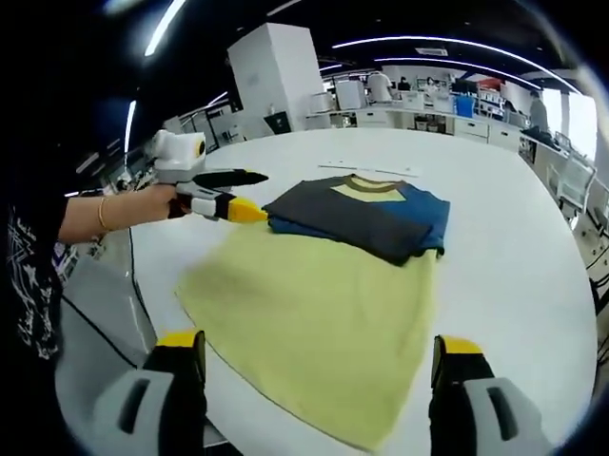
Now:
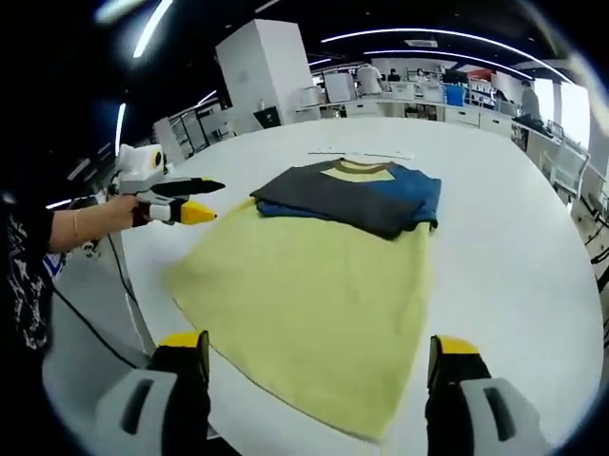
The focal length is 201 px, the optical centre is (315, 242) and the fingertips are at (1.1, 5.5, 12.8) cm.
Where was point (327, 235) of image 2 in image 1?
[337, 256]
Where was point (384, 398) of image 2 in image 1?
[383, 414]
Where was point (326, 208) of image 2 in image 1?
[337, 228]
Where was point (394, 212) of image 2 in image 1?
[403, 236]
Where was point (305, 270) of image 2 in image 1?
[316, 291]
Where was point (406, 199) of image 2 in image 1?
[416, 222]
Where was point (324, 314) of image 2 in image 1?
[331, 335]
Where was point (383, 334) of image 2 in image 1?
[387, 355]
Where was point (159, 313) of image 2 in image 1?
[168, 319]
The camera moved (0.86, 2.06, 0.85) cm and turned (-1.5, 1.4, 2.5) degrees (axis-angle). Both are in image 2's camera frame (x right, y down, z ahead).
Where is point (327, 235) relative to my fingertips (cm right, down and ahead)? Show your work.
Same point in image 1: (337, 256)
Lens distortion: small
Corrected for the turn = (337, 256) rotated by (1.5, -1.4, -2.5) degrees = (332, 250)
Disparity in y = 250 - 235 = 15 px
Pixels from centre = 250 - 242 = 8 px
Depth = (focal length * move down - pixels from centre * move ahead) / disparity = (201 * 2.06 - 8 * 0.85) / 15 = (414.06 - 6.8) / 15 = 407.26 / 15 = 27.2 cm
Right of the camera = (x - centre x) * depth / focal length = (327 - 315) * 27.2 / 201 = 1.6 cm
Down from the camera = (y - centre y) * depth / focal length = (235 - 242) * 27.2 / 201 = -0.9 cm
From the fingertips = (right, down, depth) - fingertips = (1.6, -0.9, 27.2) - (1.1, 5.5, 12.8) = (0.5, -6.4, 14.4) cm
Is that point where the fingertips would close? no
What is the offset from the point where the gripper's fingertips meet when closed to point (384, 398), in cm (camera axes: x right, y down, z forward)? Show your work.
Same point in image 1: (383, 414)
Lens distortion: too large to triangulate
Depth by eye ≈ 11.1 cm
Right of the camera ≈ 5.2 cm
Down from the camera ≈ 11.9 cm
From the fingertips = (right, down, depth) - fingertips = (5.2, 11.9, 11.1) - (1.1, 5.5, 12.8) = (4.1, 6.4, -1.7) cm
Is that point where the fingertips would close? no
